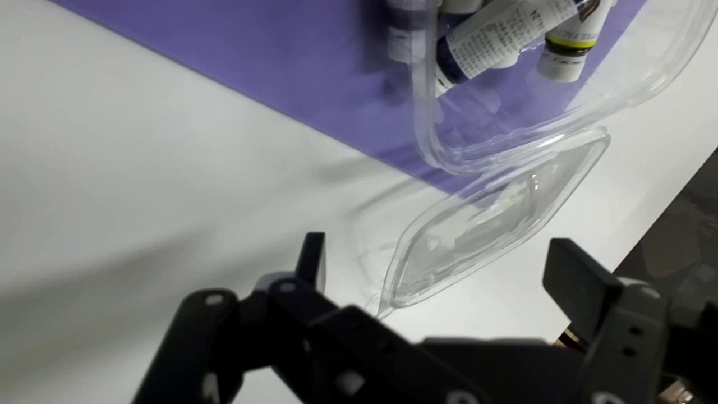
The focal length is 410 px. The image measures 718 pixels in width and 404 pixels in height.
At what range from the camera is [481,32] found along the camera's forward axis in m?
0.171

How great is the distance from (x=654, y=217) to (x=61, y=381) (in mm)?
610

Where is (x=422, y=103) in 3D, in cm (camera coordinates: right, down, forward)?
(3.1, -5.1, 20.7)

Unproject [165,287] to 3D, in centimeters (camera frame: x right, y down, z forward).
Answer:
(-9.9, 4.2, 20.8)

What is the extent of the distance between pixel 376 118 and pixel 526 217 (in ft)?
0.660

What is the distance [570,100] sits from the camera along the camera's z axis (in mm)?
290

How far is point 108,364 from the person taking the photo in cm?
21.6

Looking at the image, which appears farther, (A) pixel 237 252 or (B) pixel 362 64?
(A) pixel 237 252

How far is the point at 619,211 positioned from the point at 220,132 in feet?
1.455

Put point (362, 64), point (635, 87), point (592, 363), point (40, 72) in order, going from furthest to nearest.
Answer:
point (635, 87) → point (362, 64) → point (40, 72) → point (592, 363)

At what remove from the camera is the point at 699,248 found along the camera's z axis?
202.6 centimetres

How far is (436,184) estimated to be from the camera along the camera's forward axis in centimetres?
26.8

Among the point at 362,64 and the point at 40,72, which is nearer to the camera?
the point at 40,72

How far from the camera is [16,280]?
0.169 m

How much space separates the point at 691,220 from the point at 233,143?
102.63 inches

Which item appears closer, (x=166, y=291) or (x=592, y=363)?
(x=592, y=363)

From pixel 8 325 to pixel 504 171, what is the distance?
294 mm

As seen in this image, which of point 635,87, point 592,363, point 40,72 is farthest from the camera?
point 635,87

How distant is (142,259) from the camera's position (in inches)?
7.58

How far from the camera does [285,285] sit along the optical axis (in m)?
0.115

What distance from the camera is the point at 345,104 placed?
0.199m

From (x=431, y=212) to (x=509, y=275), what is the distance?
167 millimetres

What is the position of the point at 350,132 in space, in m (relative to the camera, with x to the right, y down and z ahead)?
(-0.005, -0.037, 0.210)
